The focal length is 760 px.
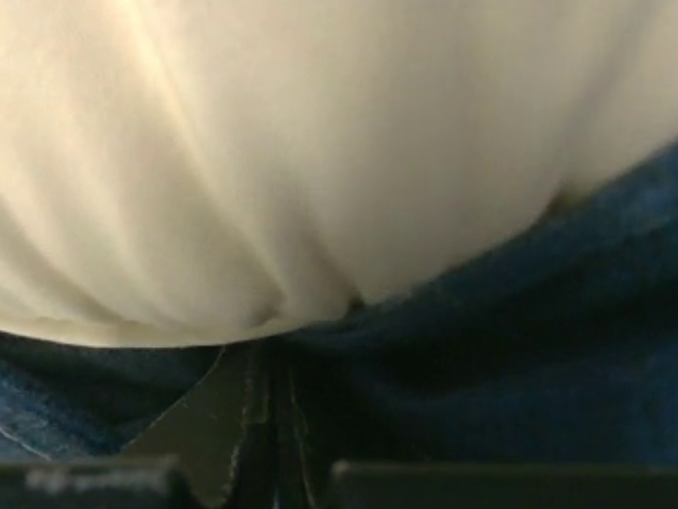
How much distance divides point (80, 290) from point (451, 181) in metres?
0.060

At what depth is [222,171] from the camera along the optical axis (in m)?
0.100

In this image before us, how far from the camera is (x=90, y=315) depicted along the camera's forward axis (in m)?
0.121

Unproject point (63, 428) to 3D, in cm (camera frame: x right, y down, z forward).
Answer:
(-5.1, 3.2, 13.7)

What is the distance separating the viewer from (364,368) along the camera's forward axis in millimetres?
118

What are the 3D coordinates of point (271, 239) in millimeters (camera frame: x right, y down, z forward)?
(-10, -2, 106)

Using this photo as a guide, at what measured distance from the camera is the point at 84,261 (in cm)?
11.2

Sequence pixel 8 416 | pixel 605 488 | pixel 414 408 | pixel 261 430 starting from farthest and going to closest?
pixel 8 416 > pixel 414 408 > pixel 261 430 > pixel 605 488

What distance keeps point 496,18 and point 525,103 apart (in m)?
0.012

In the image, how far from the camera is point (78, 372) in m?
0.135

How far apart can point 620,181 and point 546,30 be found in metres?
0.022

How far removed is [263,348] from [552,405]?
0.044 metres

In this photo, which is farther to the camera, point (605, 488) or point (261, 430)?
point (261, 430)

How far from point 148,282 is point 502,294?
0.051 metres

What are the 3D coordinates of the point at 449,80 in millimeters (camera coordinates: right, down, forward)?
(13, -21, 93)

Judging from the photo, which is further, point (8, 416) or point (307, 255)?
point (8, 416)

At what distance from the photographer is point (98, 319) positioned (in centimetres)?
12.2

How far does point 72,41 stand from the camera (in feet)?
0.311

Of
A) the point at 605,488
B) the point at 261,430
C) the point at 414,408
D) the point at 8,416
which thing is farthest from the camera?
the point at 8,416

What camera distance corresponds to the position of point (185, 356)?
0.129 meters

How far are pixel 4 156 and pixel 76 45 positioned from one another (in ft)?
0.069

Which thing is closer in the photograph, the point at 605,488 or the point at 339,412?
the point at 605,488

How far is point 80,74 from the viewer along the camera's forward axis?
9.7 centimetres
